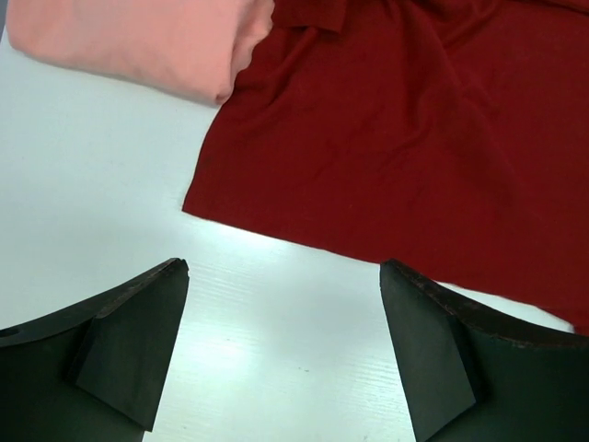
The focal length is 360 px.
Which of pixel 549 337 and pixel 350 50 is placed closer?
pixel 549 337

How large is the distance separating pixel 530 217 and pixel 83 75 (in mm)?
443

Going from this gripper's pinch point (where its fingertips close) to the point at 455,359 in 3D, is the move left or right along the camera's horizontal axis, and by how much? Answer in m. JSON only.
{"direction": "right", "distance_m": 0.042}

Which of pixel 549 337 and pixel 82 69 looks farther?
pixel 82 69

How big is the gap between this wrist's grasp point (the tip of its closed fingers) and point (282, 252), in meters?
0.186

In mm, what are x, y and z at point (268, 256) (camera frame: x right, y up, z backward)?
(-27, -28, -335)

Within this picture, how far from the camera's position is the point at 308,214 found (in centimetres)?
33.2

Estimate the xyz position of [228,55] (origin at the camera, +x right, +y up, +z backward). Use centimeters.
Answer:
(-5.9, 14.6, -30.7)

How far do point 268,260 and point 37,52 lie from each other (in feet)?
0.947

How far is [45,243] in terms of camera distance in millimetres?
335

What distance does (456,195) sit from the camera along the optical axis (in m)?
0.331

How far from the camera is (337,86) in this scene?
33.6 cm

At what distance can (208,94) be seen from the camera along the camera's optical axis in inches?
12.57

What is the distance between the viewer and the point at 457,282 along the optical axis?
32.8 cm

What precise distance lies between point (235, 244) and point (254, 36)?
0.193 meters

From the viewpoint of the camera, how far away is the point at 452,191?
332 millimetres

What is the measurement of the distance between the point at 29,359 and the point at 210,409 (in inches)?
11.95

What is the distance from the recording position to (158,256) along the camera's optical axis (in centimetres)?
33.5

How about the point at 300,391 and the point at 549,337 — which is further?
the point at 300,391

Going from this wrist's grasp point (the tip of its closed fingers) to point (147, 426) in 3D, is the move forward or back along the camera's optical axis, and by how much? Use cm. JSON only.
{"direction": "back", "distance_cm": 3.7}

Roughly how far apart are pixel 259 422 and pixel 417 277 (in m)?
0.275

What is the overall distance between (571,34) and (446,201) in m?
0.199

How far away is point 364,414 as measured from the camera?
328 mm

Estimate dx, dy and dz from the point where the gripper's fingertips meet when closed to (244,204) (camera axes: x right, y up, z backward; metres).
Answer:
(-0.043, 0.036, -0.184)

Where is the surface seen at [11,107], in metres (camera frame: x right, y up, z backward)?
(-0.274, 0.114, -0.341)
